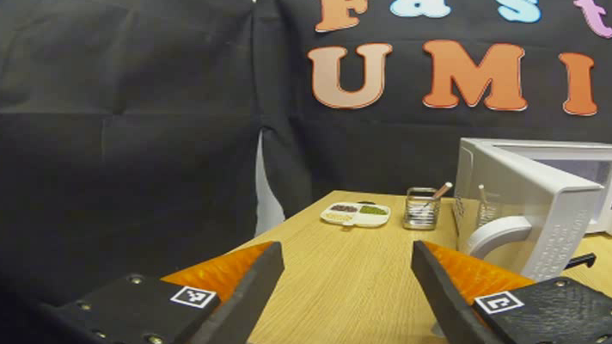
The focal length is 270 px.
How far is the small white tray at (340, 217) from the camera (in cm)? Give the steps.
Actual size ≈ 16.9 cm
Edges: (322, 213), (389, 216)
Size in pixels = √((389 − 322)² + (216 − 213)²) = 67 px
Depth = focal length × actual size ÷ size in pixels = 270 × 16.9 ÷ 67 = 68.1 cm
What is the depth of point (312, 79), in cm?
108.3
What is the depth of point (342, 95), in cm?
104.0
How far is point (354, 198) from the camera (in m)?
0.877
